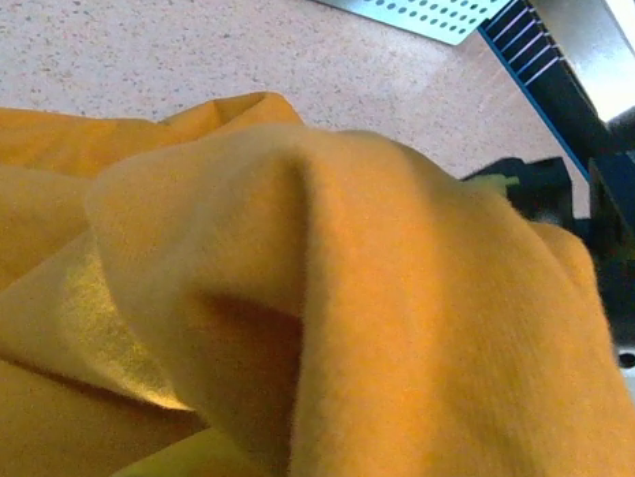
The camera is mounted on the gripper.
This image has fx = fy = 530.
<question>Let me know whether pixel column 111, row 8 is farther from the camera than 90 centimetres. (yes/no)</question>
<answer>No.</answer>
